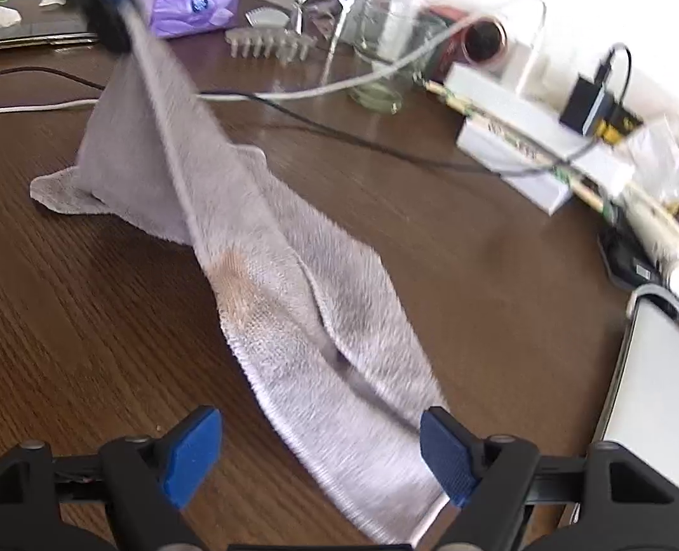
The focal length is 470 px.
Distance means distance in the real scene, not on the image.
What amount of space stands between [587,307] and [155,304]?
300 mm

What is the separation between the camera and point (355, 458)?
189mm

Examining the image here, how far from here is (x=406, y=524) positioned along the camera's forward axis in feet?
0.588

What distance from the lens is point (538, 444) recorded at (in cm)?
22.8

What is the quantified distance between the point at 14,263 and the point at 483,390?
0.267 m

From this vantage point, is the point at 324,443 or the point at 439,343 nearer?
the point at 324,443

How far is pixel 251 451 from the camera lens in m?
0.186

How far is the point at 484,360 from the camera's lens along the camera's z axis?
260mm

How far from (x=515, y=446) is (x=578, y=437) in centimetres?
19.2

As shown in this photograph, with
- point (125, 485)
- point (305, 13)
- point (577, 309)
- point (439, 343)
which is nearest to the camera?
point (125, 485)

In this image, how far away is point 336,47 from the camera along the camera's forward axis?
57.5 cm

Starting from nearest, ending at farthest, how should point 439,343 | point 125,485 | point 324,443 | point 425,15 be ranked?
point 125,485
point 324,443
point 439,343
point 425,15

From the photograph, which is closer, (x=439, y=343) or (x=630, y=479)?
(x=630, y=479)

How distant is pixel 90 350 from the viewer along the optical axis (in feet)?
0.642

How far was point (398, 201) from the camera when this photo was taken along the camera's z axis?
1.142 ft

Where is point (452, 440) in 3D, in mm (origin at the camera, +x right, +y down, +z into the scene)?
(26, 38, 103)

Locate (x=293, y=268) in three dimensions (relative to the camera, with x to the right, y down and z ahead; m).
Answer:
(-0.023, -0.003, 0.233)

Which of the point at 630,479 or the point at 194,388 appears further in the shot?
the point at 194,388

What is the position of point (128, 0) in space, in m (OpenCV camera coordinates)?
(-0.080, -0.108, 0.148)

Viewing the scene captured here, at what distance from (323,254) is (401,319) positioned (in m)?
0.055

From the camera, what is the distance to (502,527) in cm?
5.9

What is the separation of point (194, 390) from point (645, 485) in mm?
180

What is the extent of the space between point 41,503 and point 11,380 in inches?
5.86
